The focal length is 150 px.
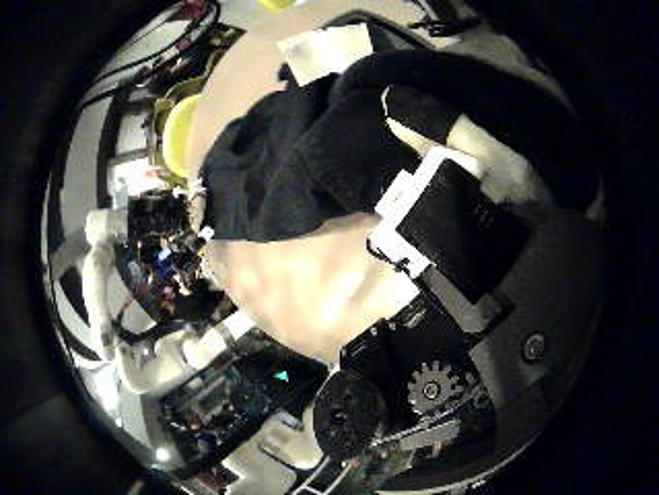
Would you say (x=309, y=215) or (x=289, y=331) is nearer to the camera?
(x=309, y=215)

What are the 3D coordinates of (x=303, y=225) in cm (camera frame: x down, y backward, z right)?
(-2.4, -21.0, -2.8)

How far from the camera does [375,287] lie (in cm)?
20.5

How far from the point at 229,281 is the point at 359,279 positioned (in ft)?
1.473

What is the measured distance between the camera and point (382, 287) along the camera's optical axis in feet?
0.657

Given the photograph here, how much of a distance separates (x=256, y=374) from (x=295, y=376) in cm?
14.5

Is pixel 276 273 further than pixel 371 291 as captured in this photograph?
Yes

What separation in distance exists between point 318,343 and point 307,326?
0.051 meters

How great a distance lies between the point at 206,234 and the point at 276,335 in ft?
1.109

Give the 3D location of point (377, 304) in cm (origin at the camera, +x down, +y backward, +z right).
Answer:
(8.9, -21.1, 7.8)

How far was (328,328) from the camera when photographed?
28.2 centimetres

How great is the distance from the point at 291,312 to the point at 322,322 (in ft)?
0.267

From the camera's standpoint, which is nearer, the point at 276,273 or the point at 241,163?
the point at 241,163

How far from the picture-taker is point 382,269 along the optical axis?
19.3cm

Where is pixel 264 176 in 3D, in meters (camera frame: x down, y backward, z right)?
(-0.109, -0.231, -0.097)

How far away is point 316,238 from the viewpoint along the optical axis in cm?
23.1

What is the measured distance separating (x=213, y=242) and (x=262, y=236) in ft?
1.013

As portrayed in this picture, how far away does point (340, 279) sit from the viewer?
0.758ft

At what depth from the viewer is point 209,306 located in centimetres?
124.0

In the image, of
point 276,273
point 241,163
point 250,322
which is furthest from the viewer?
point 250,322

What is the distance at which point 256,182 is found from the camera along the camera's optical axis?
0.241 m

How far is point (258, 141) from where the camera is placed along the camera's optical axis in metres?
0.222

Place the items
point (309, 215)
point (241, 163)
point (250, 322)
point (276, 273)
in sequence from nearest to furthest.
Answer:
point (309, 215), point (241, 163), point (276, 273), point (250, 322)
